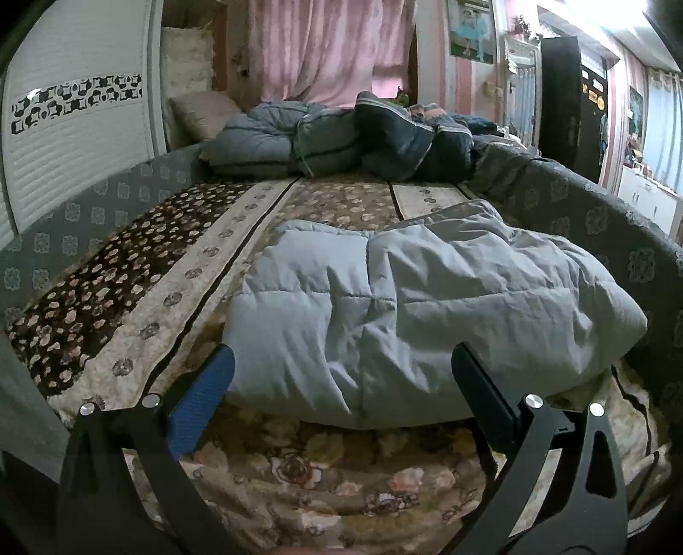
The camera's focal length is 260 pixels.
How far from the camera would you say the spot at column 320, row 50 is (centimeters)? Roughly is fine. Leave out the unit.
146
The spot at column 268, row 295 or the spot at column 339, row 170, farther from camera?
spot at column 339, row 170
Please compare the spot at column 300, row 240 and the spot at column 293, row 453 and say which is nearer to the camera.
spot at column 293, row 453
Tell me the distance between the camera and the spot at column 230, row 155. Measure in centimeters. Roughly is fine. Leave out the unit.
115
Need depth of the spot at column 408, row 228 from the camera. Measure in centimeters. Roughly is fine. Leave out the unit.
32
